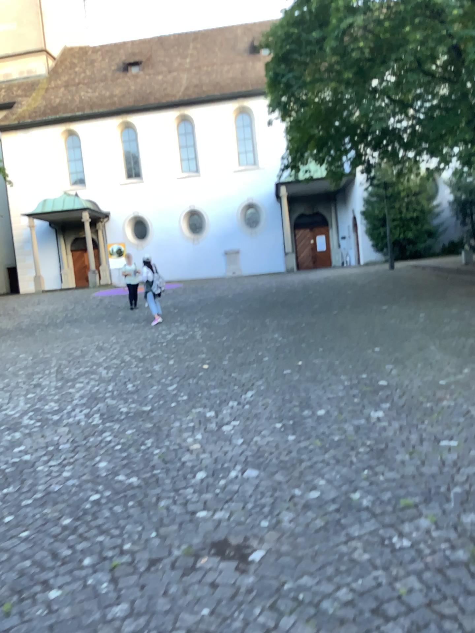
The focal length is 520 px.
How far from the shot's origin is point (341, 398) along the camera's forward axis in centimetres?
494

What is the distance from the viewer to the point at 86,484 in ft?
11.9

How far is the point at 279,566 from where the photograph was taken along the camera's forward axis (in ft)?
8.05

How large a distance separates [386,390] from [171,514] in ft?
8.74

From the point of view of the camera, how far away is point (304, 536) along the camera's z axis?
8.84 ft

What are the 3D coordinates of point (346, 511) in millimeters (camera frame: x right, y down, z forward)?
(610, 1123, 2900)

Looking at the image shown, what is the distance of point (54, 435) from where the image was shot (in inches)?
185

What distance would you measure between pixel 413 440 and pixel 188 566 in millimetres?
1983

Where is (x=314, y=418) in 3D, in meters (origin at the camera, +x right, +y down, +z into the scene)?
(0.67, 0.93, 4.50)

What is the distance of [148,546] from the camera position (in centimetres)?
275

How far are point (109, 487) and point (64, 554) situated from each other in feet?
2.67

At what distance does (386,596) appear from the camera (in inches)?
84.2

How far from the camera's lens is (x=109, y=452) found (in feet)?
13.8

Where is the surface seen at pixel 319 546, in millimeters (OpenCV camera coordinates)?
(409, 1173, 2586)

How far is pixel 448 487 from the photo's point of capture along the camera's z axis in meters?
3.06
